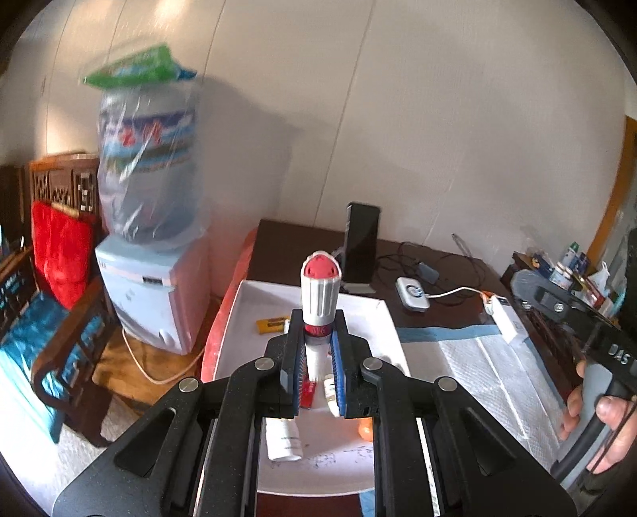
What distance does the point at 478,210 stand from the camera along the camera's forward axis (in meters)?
0.730

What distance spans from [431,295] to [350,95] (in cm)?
54.1

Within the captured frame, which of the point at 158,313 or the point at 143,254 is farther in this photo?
the point at 158,313

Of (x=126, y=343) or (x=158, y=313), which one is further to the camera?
(x=126, y=343)

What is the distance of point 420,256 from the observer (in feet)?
2.322

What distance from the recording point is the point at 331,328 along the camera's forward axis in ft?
0.321

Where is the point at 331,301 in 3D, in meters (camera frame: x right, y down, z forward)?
(0.006, 0.015, 0.087)

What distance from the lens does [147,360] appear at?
582 mm

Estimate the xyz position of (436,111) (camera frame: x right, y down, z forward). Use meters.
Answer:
(0.346, -0.426, 0.545)

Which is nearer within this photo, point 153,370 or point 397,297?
point 397,297

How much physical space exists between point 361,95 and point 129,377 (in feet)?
3.387

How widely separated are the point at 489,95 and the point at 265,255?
0.832 metres

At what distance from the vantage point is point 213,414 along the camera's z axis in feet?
0.191

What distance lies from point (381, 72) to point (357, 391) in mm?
697

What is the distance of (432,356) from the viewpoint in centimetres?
38.5

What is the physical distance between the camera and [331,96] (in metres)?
0.528

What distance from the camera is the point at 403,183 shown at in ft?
2.206
